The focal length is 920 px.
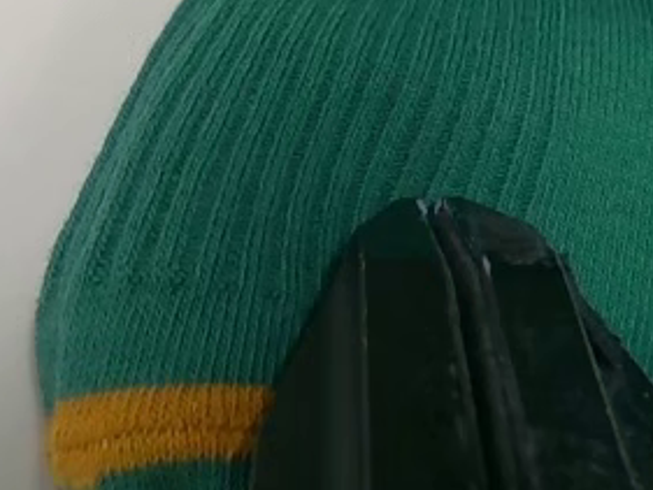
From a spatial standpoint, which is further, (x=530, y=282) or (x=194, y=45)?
(x=194, y=45)

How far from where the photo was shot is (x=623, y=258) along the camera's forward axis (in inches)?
4.07

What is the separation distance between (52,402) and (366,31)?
0.05 metres

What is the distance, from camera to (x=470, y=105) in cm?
10.5

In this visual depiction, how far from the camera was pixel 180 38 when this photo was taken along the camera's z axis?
0.354 ft

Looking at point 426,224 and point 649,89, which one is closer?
point 426,224

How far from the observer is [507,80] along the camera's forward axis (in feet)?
0.35

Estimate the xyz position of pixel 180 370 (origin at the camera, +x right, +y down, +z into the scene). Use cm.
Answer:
(-1.3, 1.1, 8.6)

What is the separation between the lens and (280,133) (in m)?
0.10

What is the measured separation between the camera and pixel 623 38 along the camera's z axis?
0.369 ft

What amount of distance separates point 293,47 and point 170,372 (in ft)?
0.13

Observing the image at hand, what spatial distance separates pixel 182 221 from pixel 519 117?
0.135 ft

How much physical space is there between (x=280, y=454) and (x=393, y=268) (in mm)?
17

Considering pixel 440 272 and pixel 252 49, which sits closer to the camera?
pixel 440 272

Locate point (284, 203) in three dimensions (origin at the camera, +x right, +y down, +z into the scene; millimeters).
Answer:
(-4, -4, 95)

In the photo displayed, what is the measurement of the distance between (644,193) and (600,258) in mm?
11

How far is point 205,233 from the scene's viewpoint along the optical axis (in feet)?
0.31

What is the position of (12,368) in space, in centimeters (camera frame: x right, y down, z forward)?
(-3.5, 1.3, 10.5)

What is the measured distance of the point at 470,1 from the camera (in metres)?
0.11

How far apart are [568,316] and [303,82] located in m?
0.04

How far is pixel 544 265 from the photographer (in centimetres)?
7.5
